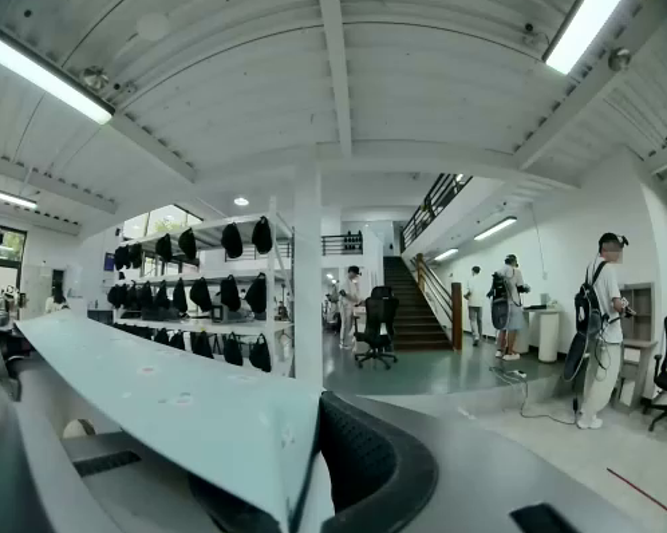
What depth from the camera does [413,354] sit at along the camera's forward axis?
122.53 inches

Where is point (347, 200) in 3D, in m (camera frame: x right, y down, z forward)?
(0.473, -2.228, 6.747)

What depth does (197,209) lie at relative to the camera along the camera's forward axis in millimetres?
5942

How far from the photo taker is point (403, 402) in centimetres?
164.2

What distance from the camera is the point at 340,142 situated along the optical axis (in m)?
1.84

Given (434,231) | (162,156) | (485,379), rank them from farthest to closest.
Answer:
(434,231) > (485,379) > (162,156)

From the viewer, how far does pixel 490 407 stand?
1494 millimetres

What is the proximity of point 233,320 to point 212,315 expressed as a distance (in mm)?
248

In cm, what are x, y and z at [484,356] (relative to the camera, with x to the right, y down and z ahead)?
(243.2, 136.8, 263.0)

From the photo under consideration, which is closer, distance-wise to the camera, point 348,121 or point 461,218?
point 348,121

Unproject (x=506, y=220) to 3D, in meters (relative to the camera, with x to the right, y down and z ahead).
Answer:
(2.889, -0.850, 2.844)

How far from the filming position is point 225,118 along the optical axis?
1559 mm

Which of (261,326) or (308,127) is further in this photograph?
(308,127)

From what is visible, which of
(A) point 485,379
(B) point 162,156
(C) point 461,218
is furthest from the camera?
(C) point 461,218

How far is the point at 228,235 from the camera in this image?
4.510 feet

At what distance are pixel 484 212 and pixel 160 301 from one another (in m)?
4.50

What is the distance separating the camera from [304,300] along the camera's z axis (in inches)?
70.43

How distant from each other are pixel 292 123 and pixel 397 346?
370.8 cm

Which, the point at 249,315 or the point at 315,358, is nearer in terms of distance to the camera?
the point at 315,358

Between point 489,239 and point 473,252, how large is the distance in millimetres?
666

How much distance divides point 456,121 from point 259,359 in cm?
263.8

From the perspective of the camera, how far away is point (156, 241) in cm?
161.2

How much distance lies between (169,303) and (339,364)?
2.27 meters
